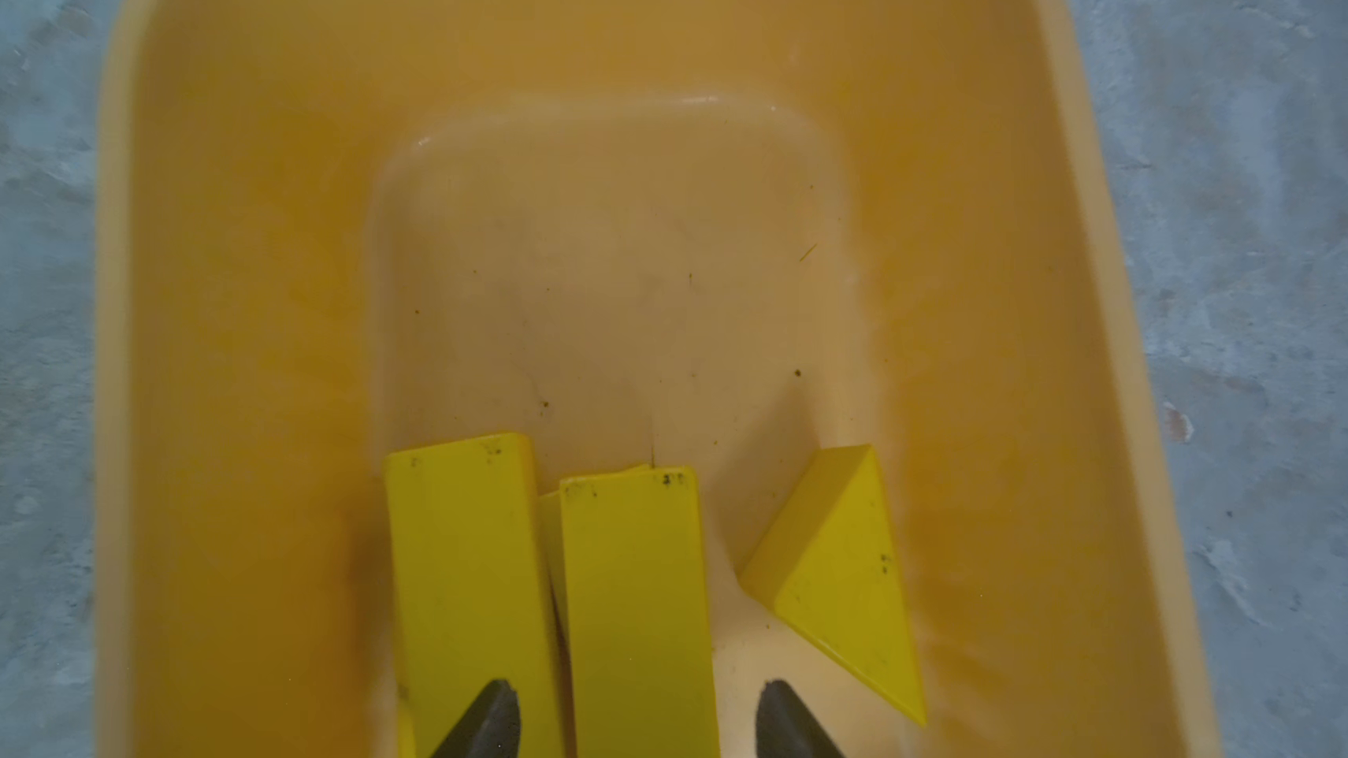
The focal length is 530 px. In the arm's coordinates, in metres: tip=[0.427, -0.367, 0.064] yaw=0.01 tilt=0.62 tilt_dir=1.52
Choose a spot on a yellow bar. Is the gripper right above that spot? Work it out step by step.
Yellow bar: pixel (634, 598)
Going straight down, the gripper lands at: (640, 689)
Error right in the picture ~ -0.001 m
Error up in the picture ~ 0.015 m
Picture right, in the arm's axes = (cos(yaw), sin(yaw)) = (cos(0.01), sin(0.01)) = (1.000, 0.010)
Picture up, in the arm's axes = (-sin(yaw), cos(yaw)) = (-0.010, 1.000)
Move = error right * picture right + error up * picture up = -0.001 * (1.000, 0.010) + 0.015 * (-0.010, 1.000) = (-0.001, 0.015) m
New position = tip + move = (0.427, -0.367) + (-0.001, 0.015) = (0.426, -0.352) m
Length of the move = sqrt((-0.001)**2 + 0.015**2) = 0.015 m
Lined up (within 0.02 m)? 0.015 < 0.02, so yes
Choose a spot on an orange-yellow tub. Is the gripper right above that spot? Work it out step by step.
Orange-yellow tub: pixel (151, 314)
Going straight down, the gripper lands at: (640, 689)
Error right in the picture ~ -0.079 m
Error up in the picture ~ 0.061 m
Picture right, in the arm's axes = (cos(yaw), sin(yaw)) = (cos(0.01), sin(0.01)) = (1.000, 0.010)
Picture up, in the arm's axes = (-sin(yaw), cos(yaw)) = (-0.010, 1.000)
Move = error right * picture right + error up * picture up = -0.079 * (1.000, 0.010) + 0.061 * (-0.010, 1.000) = (-0.080, 0.060) m
New position = tip + move = (0.427, -0.367) + (-0.080, 0.060) = (0.347, -0.307) m
Length of the move = sqrt((-0.080)**2 + 0.060**2) = 0.100 m
Lined up (within 0.02 m)? 0.100 >= 0.02, so no
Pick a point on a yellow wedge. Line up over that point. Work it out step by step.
Yellow wedge: pixel (837, 591)
Going straight down, the gripper lands at: (640, 689)
Error right in the picture ~ 0.043 m
Error up in the picture ~ 0.014 m
Picture right, in the arm's axes = (cos(yaw), sin(yaw)) = (cos(0.01), sin(0.01)) = (1.000, 0.010)
Picture up, in the arm's axes = (-sin(yaw), cos(yaw)) = (-0.010, 1.000)
Move = error right * picture right + error up * picture up = 0.043 * (1.000, 0.010) + 0.014 * (-0.010, 1.000) = (0.043, 0.014) m
New position = tip + move = (0.427, -0.367) + (0.043, 0.014) = (0.470, -0.353) m
Length of the move = sqrt(0.043**2 + 0.014**2) = 0.045 m
Already lined up (within 0.02 m)? 0.045 >= 0.02, so no
